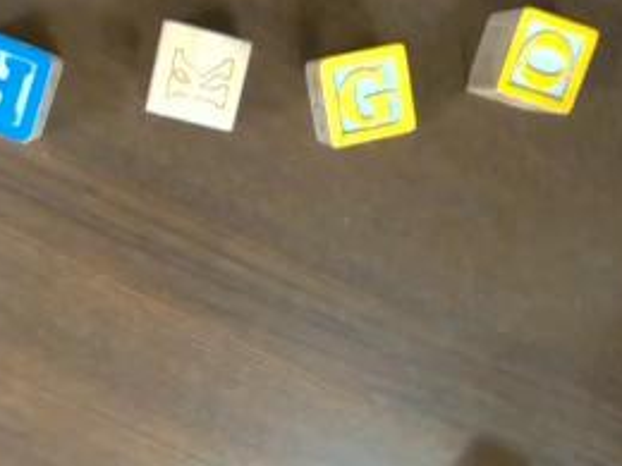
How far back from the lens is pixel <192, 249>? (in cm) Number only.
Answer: 30.5
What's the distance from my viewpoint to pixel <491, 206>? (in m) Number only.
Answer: 0.324
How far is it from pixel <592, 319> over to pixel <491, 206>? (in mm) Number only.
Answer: 71
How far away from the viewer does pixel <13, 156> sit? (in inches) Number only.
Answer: 11.3
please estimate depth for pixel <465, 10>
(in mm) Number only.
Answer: 308
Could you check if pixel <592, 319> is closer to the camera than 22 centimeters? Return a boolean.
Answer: false
